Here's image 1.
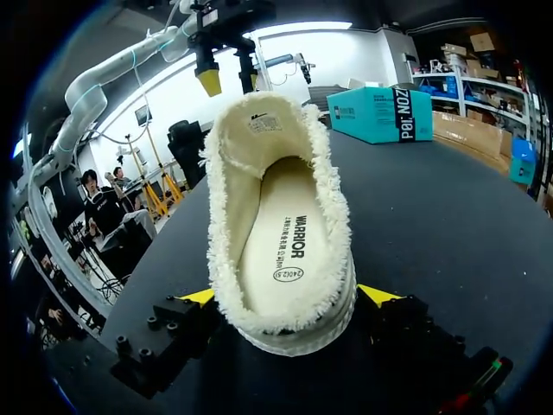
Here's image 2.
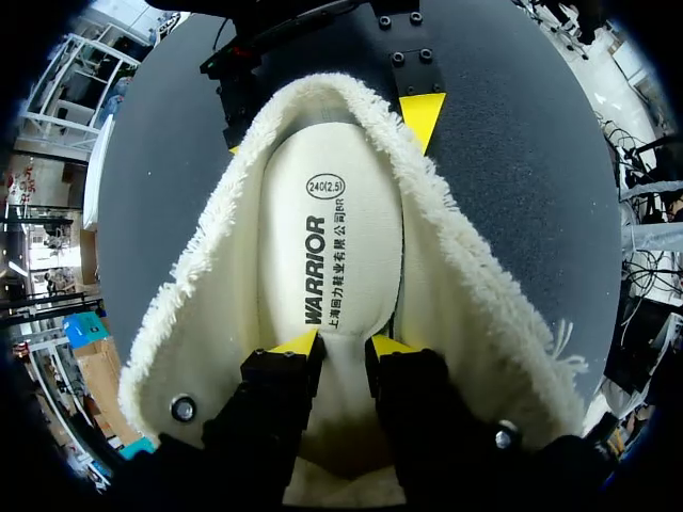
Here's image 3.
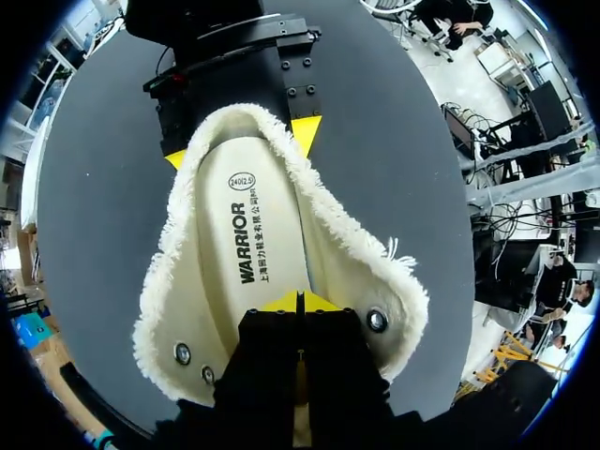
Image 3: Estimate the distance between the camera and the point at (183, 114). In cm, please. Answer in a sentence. The camera is 11.4 centimetres from the point at (183, 114).
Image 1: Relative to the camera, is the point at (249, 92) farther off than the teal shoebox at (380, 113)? no
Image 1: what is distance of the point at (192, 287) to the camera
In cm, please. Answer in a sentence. It's roughly 13.8 centimetres from the lens.
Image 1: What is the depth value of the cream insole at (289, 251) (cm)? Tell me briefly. Roughly 9.6 centimetres.
